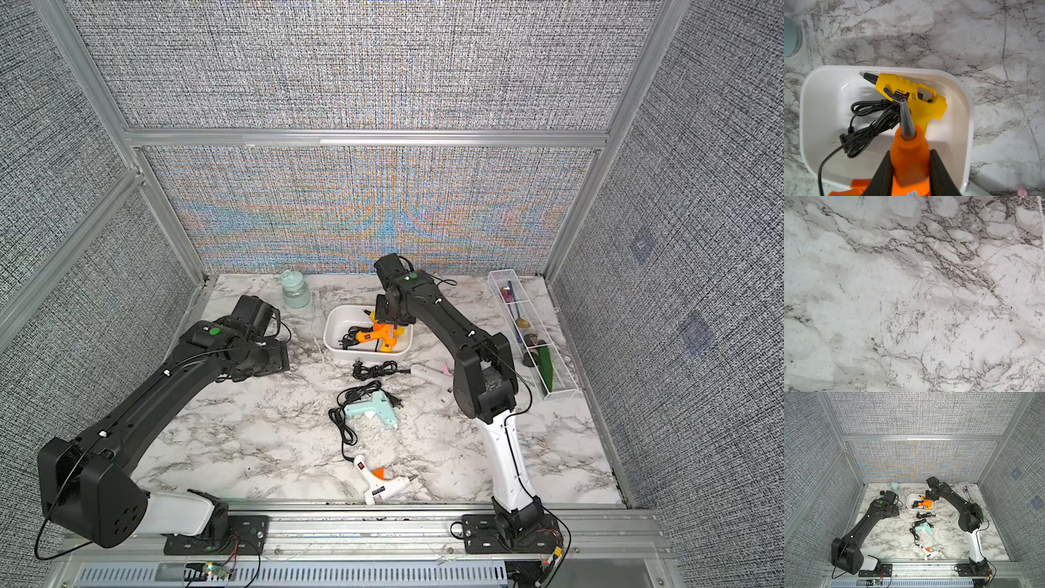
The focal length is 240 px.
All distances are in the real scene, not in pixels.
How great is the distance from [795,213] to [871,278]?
3.58 inches

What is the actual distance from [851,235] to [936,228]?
0.272ft

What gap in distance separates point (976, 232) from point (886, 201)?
0.304 ft

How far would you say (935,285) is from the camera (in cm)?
24.5

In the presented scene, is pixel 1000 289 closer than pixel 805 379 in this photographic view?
Yes

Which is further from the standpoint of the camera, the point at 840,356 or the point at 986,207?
the point at 840,356

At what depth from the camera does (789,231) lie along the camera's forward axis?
252 millimetres

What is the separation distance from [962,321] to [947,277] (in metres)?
0.044

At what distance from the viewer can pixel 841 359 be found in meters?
0.257

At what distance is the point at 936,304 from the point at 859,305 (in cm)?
7.6

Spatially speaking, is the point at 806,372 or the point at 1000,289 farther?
the point at 806,372

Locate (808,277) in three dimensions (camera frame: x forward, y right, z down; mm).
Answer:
(254, -100, -15)

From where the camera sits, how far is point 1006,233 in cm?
23.5

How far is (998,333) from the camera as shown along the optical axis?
24.3 centimetres

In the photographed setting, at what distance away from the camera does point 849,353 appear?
25.6 centimetres

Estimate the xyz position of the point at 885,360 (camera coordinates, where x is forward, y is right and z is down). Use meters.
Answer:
(0.253, -0.026, 0.062)

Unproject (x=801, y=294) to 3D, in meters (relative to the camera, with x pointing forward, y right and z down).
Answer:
(0.255, -0.106, 0.000)

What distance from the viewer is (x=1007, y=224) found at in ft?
0.770

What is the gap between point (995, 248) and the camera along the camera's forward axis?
237mm

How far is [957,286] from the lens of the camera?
24.3 cm

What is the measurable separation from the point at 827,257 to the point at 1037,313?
217 mm
